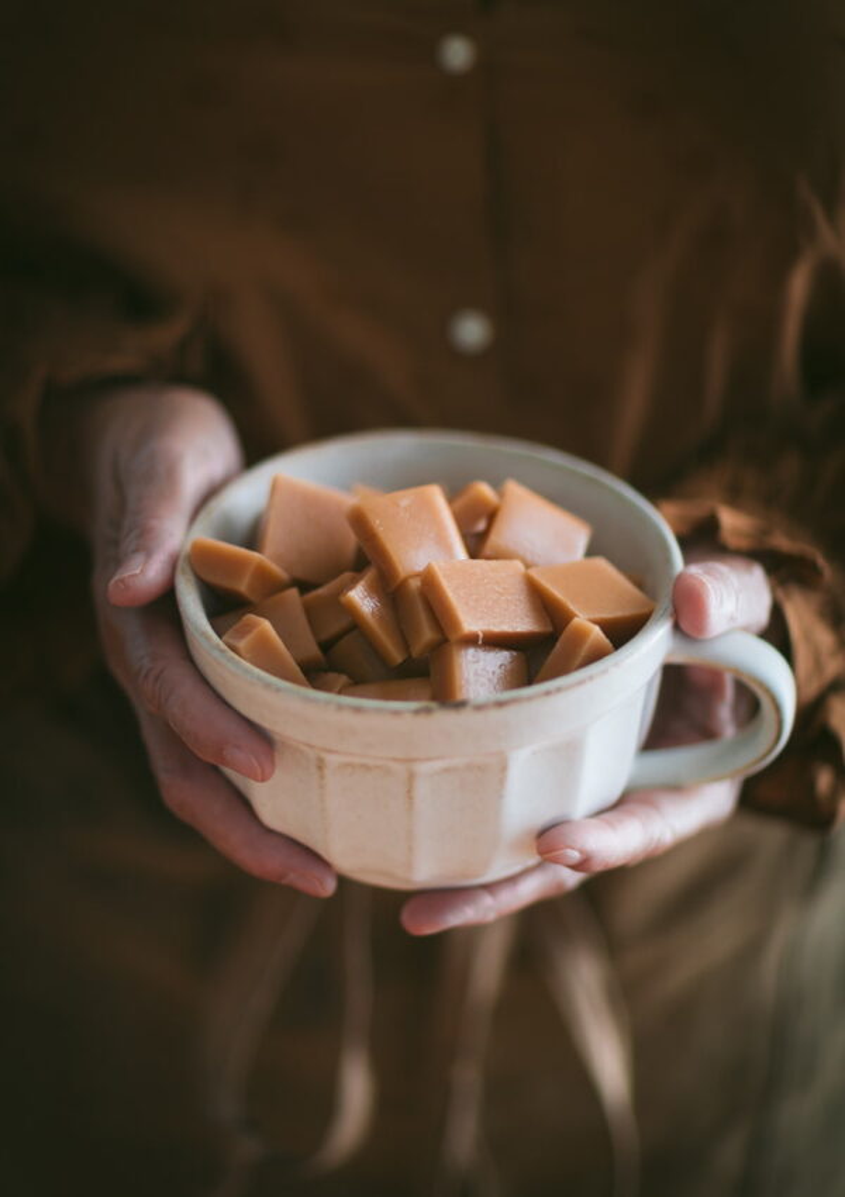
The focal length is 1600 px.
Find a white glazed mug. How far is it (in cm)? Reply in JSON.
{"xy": [493, 744], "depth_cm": 34.5}
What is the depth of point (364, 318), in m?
0.50
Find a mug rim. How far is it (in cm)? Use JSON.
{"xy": [424, 707], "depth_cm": 33.8}
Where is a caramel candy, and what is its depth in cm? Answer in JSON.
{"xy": [485, 602], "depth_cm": 36.8}
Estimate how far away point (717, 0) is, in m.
0.46
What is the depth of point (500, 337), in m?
0.50
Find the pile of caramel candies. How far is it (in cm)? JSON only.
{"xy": [418, 592], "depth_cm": 37.3}
